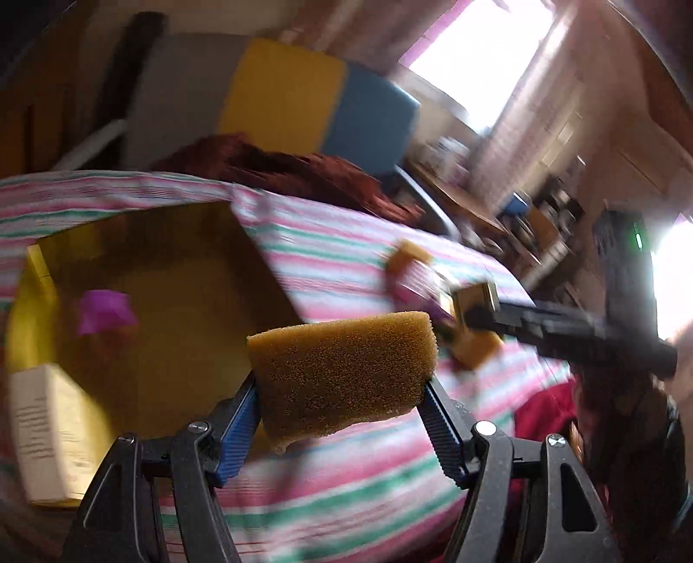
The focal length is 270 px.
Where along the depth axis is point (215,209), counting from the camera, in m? 0.295
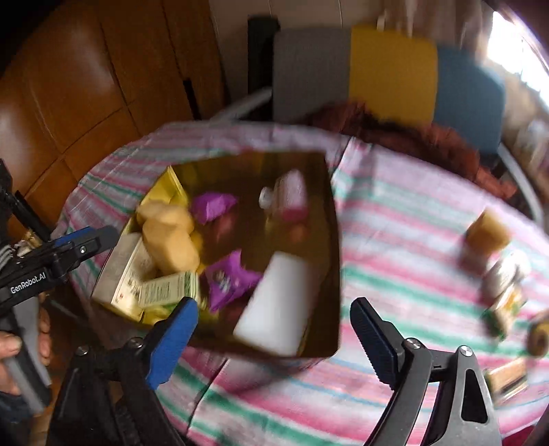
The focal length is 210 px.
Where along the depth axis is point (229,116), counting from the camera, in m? 0.696
